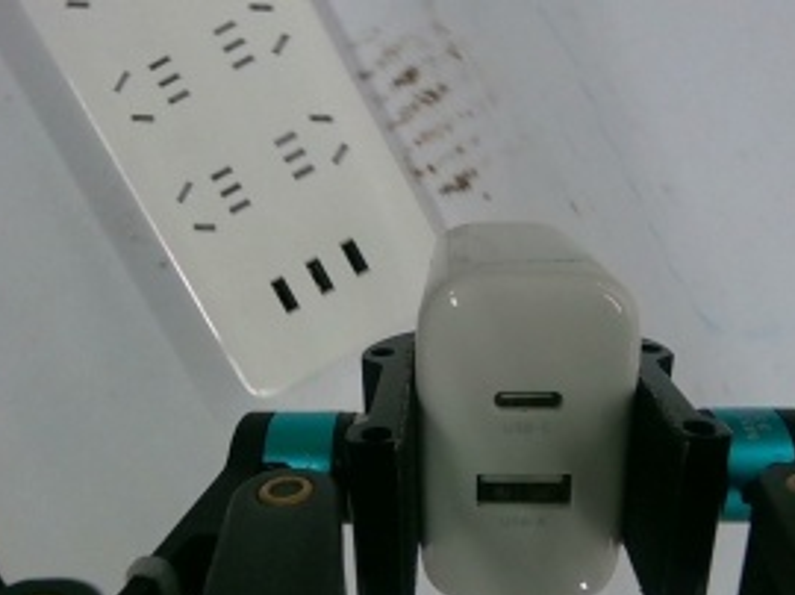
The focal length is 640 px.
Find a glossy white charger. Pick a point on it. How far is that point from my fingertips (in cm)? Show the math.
Where the fingertips would meet: at (494, 390), depth ≈ 11.2 cm
Glossy white charger: at (528, 443), depth ≈ 9.1 cm
Forward = object depth - fingertip depth = 9.1 - 11.2 = -2.1 cm
Right of the fingertips ≈ 0.3 cm
Down from the fingertips ≈ 0.6 cm
Total distance = √(forward² + right² + down²) = √((-2.1)² + 0.3² + 0.6²) = 2.2 cm
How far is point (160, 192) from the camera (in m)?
0.220
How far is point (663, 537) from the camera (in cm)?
8.4
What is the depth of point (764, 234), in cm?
26.5
